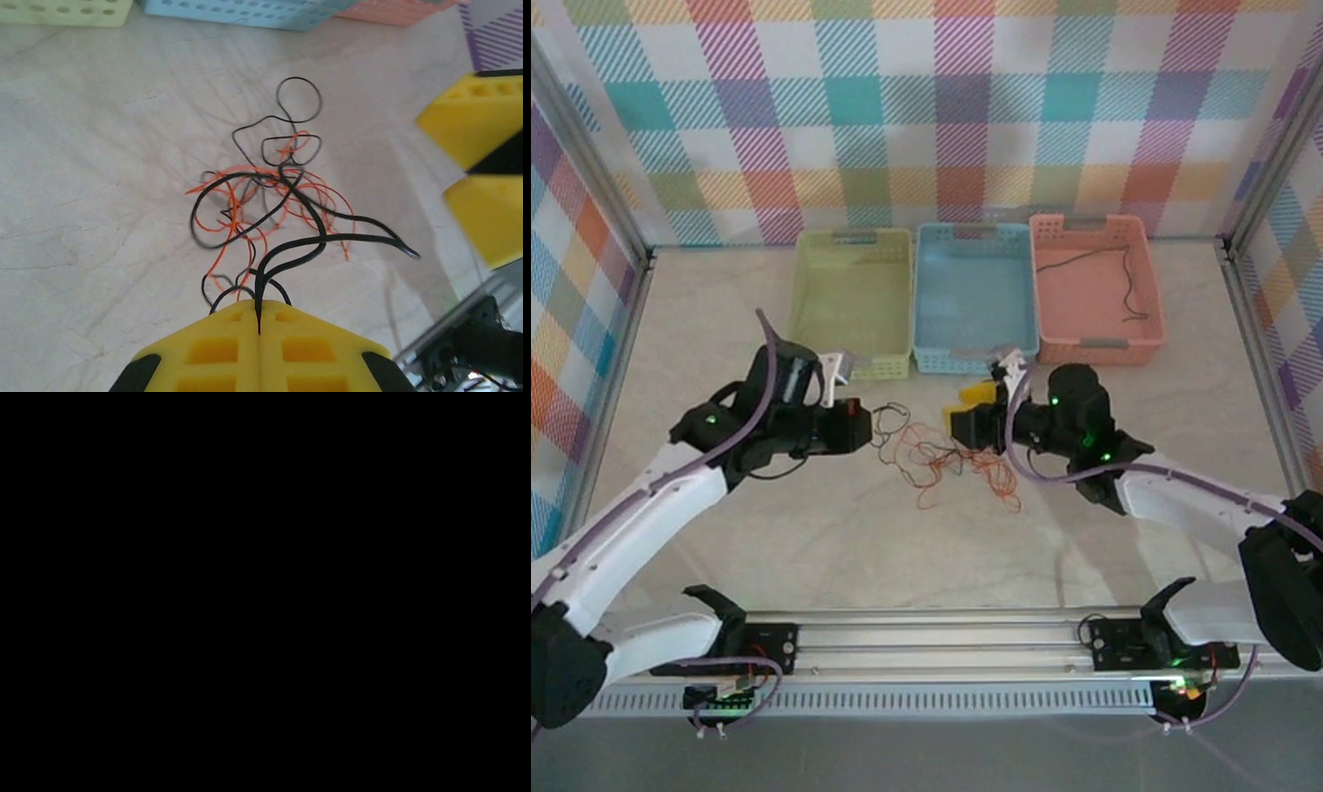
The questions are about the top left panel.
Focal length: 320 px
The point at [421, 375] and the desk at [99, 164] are 17.3 inches apart.
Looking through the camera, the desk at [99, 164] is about 9.4 inches away.
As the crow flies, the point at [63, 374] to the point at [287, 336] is 8.4 inches.
